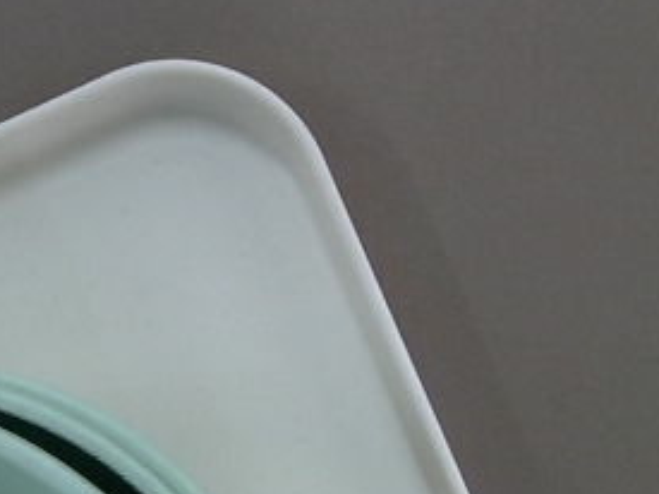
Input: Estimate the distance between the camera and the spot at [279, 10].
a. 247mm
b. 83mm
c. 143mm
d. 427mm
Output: a.
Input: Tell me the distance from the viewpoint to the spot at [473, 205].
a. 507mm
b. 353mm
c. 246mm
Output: c.
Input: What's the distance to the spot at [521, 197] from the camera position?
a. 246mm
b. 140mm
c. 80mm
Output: a.
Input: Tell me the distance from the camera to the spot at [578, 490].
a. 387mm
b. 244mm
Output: b.
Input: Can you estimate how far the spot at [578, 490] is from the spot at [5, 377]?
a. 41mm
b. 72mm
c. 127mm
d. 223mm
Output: c.
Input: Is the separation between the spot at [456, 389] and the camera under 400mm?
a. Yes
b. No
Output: a.
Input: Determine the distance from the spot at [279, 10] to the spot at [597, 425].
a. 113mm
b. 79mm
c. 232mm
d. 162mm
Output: a.
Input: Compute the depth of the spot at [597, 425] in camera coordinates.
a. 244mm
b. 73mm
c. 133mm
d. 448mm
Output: a.
